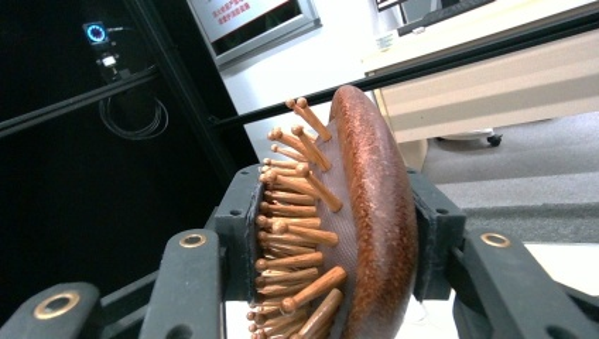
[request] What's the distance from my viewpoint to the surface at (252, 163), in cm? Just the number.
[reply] 149.3
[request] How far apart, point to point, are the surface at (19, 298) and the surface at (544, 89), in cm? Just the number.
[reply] 192.5
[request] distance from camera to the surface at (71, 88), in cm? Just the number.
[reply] 115.0
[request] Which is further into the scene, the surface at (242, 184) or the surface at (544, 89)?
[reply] surface at (544, 89)
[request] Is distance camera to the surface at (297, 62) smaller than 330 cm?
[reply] Yes.
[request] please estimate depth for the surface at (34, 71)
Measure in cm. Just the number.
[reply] 107.2
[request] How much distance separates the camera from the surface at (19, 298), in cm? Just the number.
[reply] 101.2
